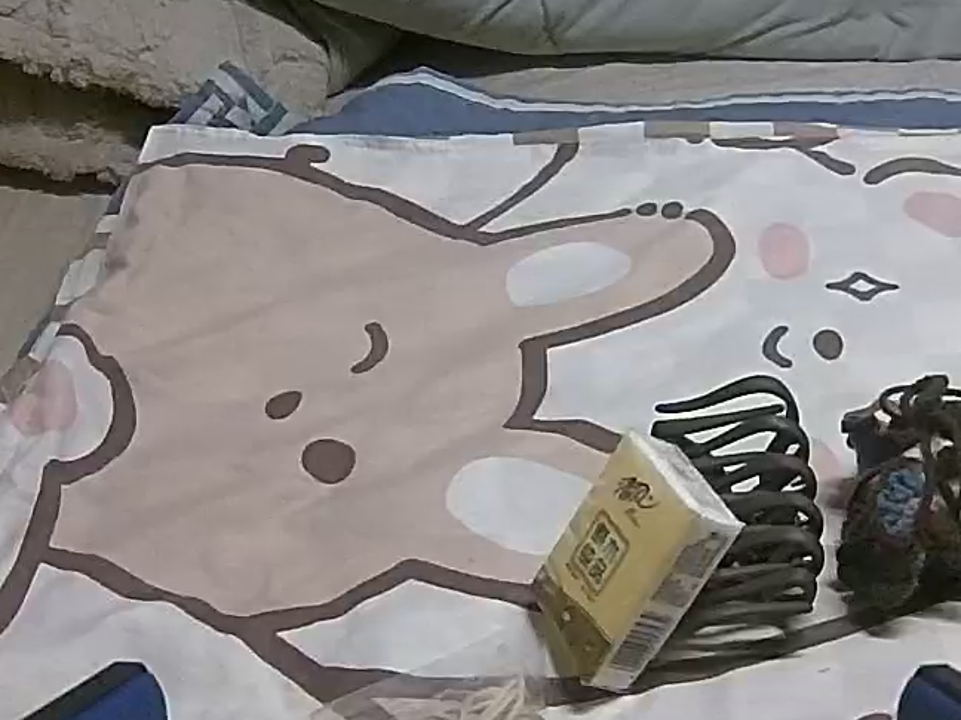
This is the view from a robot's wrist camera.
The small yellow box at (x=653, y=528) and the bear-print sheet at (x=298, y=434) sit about 20.4 cm from each other.
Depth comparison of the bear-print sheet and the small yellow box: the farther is the bear-print sheet.
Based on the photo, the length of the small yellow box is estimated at 8.4 cm.
